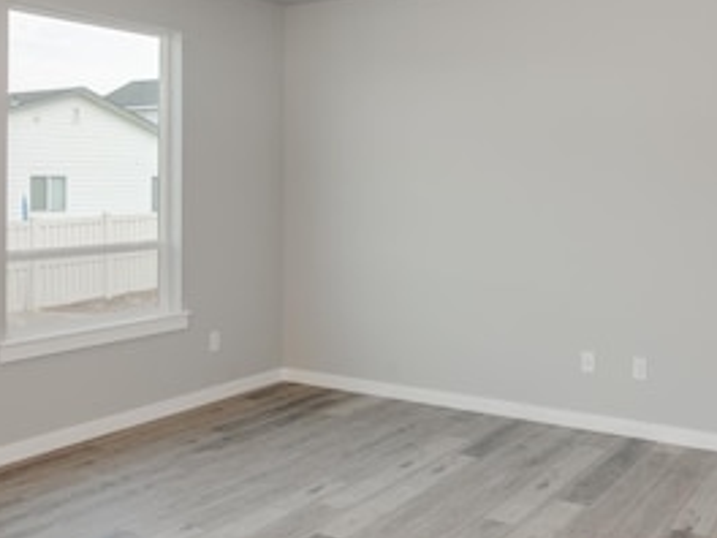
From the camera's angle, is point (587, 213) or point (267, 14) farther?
point (267, 14)

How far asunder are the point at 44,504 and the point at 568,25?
368cm

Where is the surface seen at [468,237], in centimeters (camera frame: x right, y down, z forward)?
(71, -21, 540)

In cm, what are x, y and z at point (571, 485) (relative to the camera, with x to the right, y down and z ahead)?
(103, 101, 419)

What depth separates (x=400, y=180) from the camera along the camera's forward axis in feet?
18.6

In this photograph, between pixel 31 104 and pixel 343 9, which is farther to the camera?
pixel 343 9

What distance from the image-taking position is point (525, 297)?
5.21 meters

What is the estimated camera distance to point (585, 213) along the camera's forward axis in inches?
194

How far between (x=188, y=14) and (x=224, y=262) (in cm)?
163

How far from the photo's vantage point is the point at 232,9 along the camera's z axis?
5621 millimetres

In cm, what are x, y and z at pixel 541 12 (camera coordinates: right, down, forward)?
(111, -155, 493)

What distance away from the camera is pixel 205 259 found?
565 centimetres

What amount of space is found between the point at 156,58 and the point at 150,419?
220 centimetres

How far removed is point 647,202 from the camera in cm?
470

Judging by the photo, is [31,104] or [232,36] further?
[232,36]

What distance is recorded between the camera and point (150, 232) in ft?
17.9

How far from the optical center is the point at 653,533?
3631 mm

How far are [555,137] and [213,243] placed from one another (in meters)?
2.32

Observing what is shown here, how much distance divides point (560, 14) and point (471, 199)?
127cm

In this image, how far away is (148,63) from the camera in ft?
17.5

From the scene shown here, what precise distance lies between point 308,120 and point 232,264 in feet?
3.73
